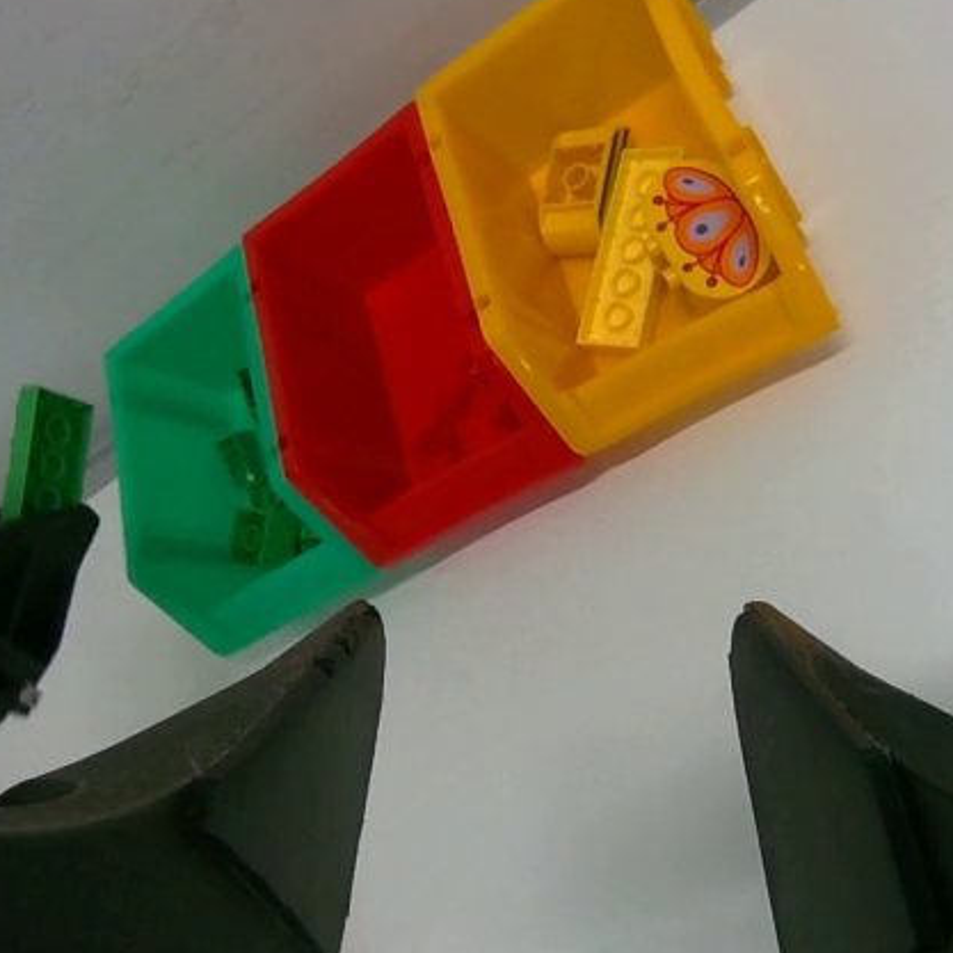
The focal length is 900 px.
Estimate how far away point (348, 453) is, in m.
0.438
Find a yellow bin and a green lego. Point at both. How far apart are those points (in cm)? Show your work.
Yellow bin: at (611, 49), depth ≈ 40.6 cm
Green lego: at (51, 421), depth ≈ 36.7 cm
Gap across the image ≈ 28.9 cm
Depth gap = 40.6 - 36.7 = 3.9 cm
Straight-line distance = sqrt(gap across the image^2 + depth gap^2) = sqrt(28.9^2 + 3.9^2) = 29.2 cm
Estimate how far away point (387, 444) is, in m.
0.468
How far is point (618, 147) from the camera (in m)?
0.421
